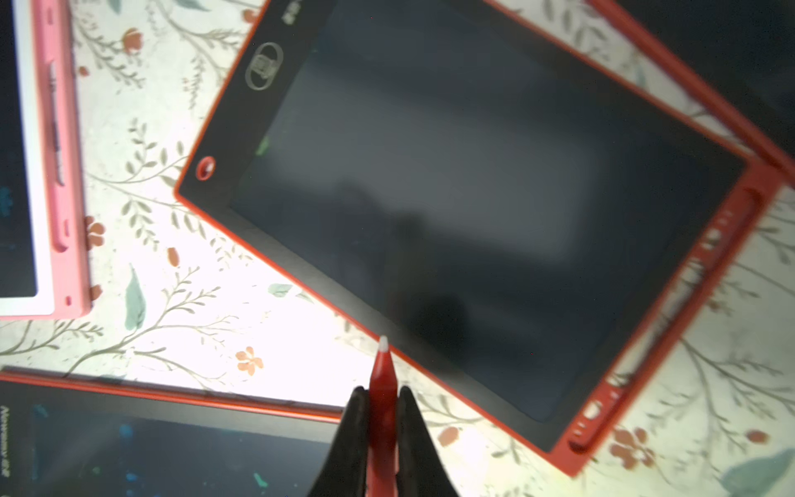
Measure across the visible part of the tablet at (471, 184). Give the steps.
Actual size ≈ 21.1 cm
Edge pixels: (251, 33), (654, 310)
Size in the image = √((654 - 251)² + (310 - 33)²) = 489 px
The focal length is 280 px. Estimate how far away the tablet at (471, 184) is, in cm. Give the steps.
Distance from the camera = focal length × actual size / size in the image = 280 × 21.1 / 489 = 12.1 cm
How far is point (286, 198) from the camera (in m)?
0.132
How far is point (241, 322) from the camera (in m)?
0.137
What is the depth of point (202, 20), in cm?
13.3
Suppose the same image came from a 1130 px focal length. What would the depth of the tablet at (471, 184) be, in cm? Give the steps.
Distance from the camera = focal length × actual size / size in the image = 1130 × 21.1 / 489 = 48.8 cm
